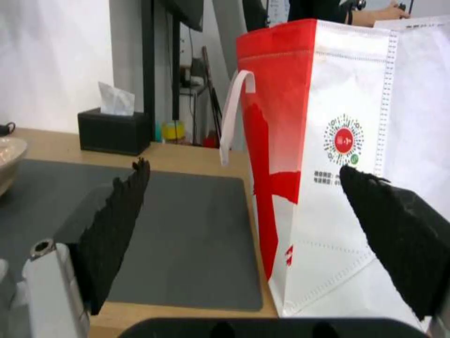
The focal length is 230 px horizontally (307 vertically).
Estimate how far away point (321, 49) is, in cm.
25.1
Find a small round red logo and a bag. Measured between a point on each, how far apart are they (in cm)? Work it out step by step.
Small round red logo: at (344, 136), depth: about 26.1 cm
Bag: at (318, 78), depth: about 25.5 cm
Difference across the image: about 5.9 cm
Depth difference = 26.1 - 25.5 = 0.6 cm
Total distance = sqrt(difference across the image^2 + depth difference^2) = sqrt(5.9^2 + 0.6^2) = 5.9 cm
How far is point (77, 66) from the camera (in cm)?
86.1
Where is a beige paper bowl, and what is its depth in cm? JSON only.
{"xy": [13, 148], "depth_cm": 52.0}
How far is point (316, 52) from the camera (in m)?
0.251
